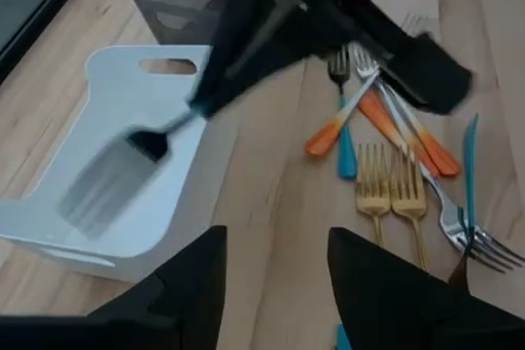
If this camera image were flipped horizontally twice, which side of the silver fork at 493,255 would the blue handle at 347,156 be on: right or left? Left
The blue handle at 347,156 lands on which side, right or left, if the image is flipped side-to-side? Left
A bar sliding in from the left side of the image would reach which one last, the gold fork at 372,186 or the silver fork at 493,255? The silver fork
With y measured downward from the top of the image, whose center has the lower y number, the blue handle at 347,156 or the gold handle at 415,221? The blue handle
A vertical line starts at the photo's centre and slides sideways. To reach a side edge without ever crossing the gold fork at 372,186, which way should it slide, right or left? Left
